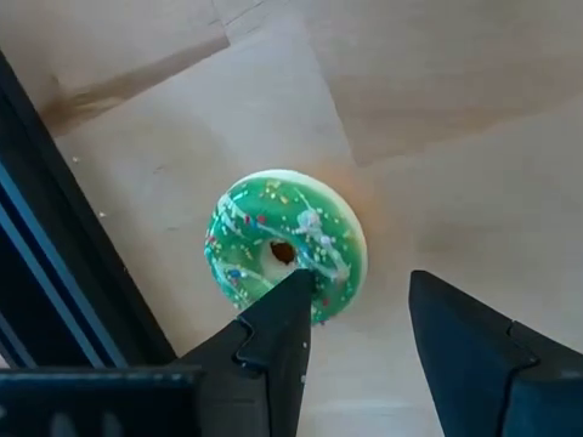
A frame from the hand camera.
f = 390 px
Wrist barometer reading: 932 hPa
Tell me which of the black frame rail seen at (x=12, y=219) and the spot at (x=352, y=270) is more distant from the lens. black frame rail seen at (x=12, y=219)
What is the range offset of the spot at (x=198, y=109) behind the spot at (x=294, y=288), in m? 0.025
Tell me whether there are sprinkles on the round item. Yes, it has colorful sprinkles on it.
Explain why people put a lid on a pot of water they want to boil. A lid traps heat and steam, so the water boils sooner.
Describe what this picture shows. A donut with green icing lies on a pale wood-look surface near two black gripper fingers, with a dark frame along the left side.
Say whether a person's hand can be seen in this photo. No, there is no person's hand in view.
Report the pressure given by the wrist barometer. 932 hPa
